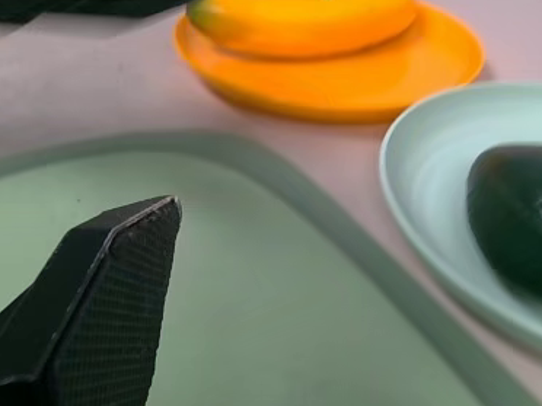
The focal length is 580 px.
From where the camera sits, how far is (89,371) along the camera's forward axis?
69mm

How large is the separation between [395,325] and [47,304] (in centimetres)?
15.0

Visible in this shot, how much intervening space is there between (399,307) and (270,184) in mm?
87

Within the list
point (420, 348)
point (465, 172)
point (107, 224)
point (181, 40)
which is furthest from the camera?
point (181, 40)

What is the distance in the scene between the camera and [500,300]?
7.97 inches

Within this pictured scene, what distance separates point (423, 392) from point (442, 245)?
0.069 metres

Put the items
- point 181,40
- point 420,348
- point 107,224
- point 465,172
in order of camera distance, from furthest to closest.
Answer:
point 181,40, point 465,172, point 420,348, point 107,224

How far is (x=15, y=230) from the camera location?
23.7 centimetres

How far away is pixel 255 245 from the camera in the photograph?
9.07 inches

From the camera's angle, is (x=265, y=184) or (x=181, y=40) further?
(x=181, y=40)

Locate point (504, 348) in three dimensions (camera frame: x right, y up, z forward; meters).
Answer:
(0.078, -0.049, 0.188)

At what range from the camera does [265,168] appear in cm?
27.1

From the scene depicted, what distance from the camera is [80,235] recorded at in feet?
0.259

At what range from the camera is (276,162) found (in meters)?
0.275

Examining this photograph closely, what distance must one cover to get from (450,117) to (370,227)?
0.090 m

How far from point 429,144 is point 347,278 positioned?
0.093 m

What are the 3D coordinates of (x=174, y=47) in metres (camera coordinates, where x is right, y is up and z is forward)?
(-0.063, 0.103, 0.381)

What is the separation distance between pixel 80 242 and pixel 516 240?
0.161m

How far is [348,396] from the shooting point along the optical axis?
0.176 meters

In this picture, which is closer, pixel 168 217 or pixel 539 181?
pixel 168 217

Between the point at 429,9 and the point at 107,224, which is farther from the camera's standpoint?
the point at 429,9

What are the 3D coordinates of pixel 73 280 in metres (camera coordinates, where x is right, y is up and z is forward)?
(-0.023, -0.009, 0.071)

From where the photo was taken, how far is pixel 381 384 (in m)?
0.179
